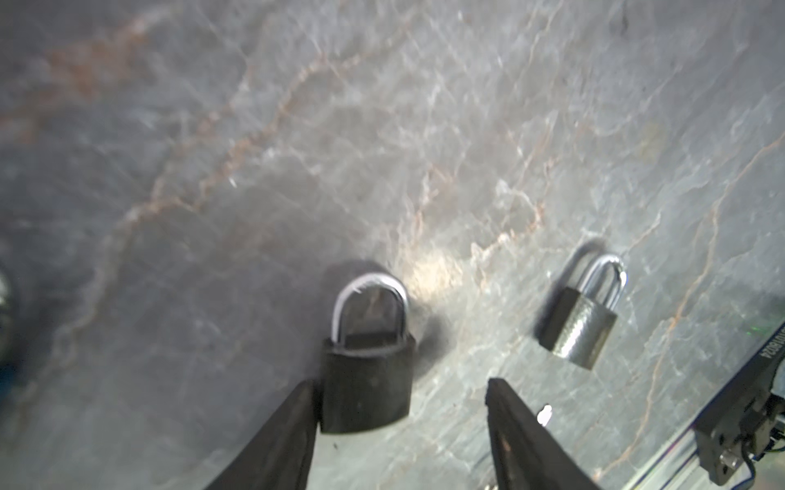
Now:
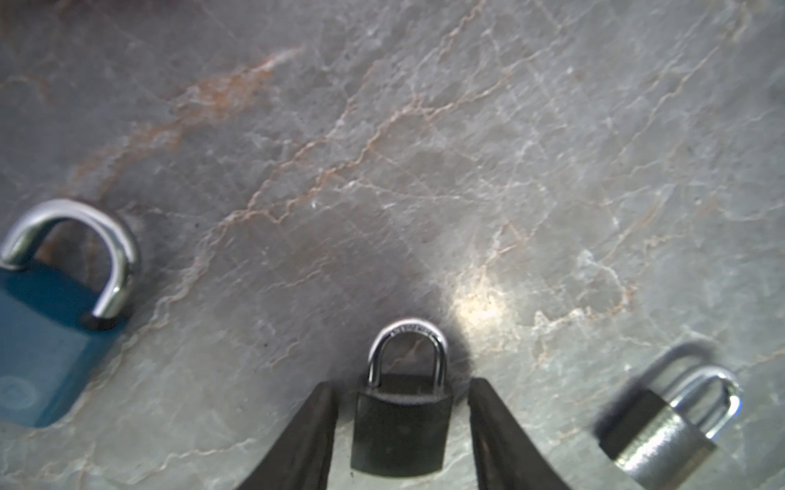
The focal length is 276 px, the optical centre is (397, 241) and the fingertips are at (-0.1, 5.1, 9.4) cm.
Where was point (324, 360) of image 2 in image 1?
[282, 344]
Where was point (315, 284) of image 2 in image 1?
[253, 267]
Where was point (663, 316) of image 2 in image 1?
[567, 225]
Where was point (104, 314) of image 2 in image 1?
out of view
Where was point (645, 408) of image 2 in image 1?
[567, 302]
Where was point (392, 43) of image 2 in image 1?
out of view
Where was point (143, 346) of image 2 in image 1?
[48, 392]
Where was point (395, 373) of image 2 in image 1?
[358, 334]
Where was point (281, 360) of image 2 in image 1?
[234, 357]
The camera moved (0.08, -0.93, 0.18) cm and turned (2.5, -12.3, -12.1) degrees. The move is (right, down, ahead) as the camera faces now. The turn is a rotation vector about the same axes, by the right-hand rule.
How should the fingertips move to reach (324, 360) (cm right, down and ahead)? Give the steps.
Match in image 1: (282, 344)
Lens distortion: small
With the camera's turn undone = (282, 344) rotated by (-2.5, 12.3, 12.1) degrees = (326, 331)
Disparity in y = 331 − 360 = -29 px
Pixels from centre = 331 − 241 = 90 px
Depth = (focal length × move down − pixels from centre × move ahead) ÷ disparity = (276 × (-0.93) − 90 × 0.18) ÷ (-29) = (-256.68 − 16.2) ÷ (-29) = -272.88 ÷ (-29) = 9.4 cm
Right of the camera ≈ -2.5 cm
Down from the camera ≈ 3.8 cm
From the fingertips = (right, down, depth) − fingertips = (-2.5, 3.8, 9.4) − (-0.1, 5.1, 9.4) = (-2.4, -1.3, 0.0) cm
Would the fingertips close on that exact spot? maybe
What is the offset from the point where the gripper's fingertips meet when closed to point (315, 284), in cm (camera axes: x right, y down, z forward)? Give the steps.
Match in image 1: (253, 267)
Lens distortion: small
With the camera's turn undone = (253, 267) rotated by (-2.5, 12.3, 12.1) degrees = (318, 254)
Disparity in y = 254 − 284 = -30 px
Pixels from centre = 254 − 241 = 13 px
Depth = (focal length × move down − pixels from centre × move ahead) ÷ disparity = (276 × (-0.93) − 13 × 0.18) ÷ (-30) = (-256.68 − 2.34) ÷ (-30) = -259.02 ÷ (-30) = 8.6 cm
Right of the camera = (x − centre x) × depth ÷ focal length = (315 − 397) × 8.6 ÷ 276 = -2.6 cm
Down from the camera = (y − centre y) × depth ÷ focal length = (284 − 241) × 8.6 ÷ 276 = 1.3 cm
From the fingertips = (right, down, depth) − fingertips = (-2.6, 1.3, 8.6) − (-0.1, 5.1, 9.4) = (-2.5, -3.8, -0.8) cm
Would the fingertips close on that exact spot? no
